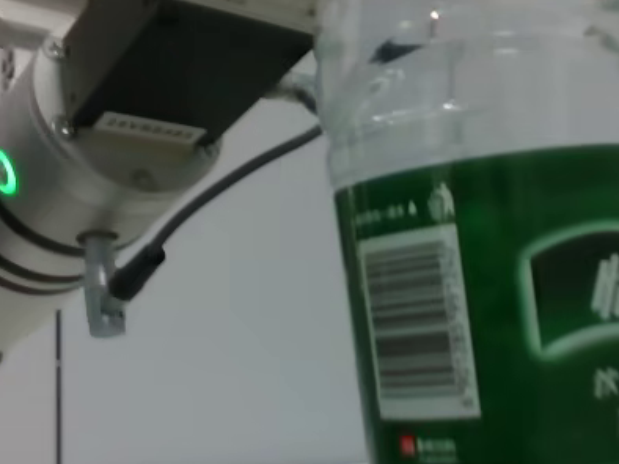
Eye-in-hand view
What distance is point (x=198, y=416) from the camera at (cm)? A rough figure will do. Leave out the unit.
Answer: 80
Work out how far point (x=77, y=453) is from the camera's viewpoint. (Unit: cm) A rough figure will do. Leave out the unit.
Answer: 77
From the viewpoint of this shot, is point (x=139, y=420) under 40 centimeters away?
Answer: no
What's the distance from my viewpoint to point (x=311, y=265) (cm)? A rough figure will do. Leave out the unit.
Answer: 82
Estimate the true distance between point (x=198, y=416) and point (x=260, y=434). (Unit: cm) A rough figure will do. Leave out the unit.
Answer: 6
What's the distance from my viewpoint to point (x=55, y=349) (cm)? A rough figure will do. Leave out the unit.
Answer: 76
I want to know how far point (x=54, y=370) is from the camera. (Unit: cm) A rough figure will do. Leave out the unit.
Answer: 76
